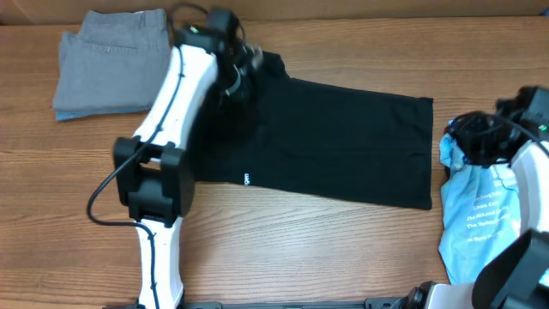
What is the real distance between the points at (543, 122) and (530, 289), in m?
0.312
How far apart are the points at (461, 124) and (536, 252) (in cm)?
38.4
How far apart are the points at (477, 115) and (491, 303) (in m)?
0.402
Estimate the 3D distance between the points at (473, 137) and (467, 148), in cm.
2.5
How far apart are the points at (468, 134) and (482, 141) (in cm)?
3.8
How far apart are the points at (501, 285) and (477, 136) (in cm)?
35.2
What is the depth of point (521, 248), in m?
0.432
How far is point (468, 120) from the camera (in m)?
0.736
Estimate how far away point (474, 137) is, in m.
0.728
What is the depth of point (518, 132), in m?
0.583
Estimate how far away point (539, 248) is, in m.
0.418
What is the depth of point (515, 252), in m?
0.442
